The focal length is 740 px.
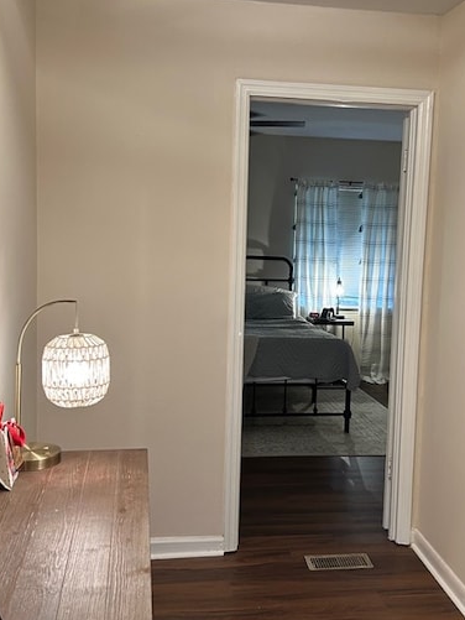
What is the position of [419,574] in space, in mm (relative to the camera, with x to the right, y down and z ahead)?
(822, 1160, 3207)

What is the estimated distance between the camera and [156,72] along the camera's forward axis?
10.4ft

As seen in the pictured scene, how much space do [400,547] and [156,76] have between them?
2.41 metres

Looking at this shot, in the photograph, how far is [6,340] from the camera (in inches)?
98.1

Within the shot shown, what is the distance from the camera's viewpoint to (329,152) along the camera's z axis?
7.57 meters

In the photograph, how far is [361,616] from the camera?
9.37 ft

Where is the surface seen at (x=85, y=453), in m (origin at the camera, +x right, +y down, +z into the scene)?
(-0.48, 0.47, 2.48)

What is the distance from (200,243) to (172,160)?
37cm

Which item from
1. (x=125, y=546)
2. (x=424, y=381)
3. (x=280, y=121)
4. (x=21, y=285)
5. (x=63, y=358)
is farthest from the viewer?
(x=280, y=121)

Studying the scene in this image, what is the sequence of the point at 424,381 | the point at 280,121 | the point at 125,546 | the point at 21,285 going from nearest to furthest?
the point at 125,546 → the point at 21,285 → the point at 424,381 → the point at 280,121

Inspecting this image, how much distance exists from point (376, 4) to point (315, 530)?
2462 millimetres

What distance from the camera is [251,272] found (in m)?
7.42

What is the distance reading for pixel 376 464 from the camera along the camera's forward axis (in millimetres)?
4705

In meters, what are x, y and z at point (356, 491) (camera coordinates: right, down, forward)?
(0.71, 1.04, 4.20)

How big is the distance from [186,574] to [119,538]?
1546mm

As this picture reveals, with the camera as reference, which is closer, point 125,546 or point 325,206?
point 125,546

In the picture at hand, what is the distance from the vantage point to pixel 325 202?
24.6 feet

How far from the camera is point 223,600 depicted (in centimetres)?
299

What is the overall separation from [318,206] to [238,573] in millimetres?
4880

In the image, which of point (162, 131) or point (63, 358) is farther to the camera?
point (162, 131)

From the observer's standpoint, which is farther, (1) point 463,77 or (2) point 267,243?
(2) point 267,243

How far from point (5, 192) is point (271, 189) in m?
5.23

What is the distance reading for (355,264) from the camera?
7.66 metres
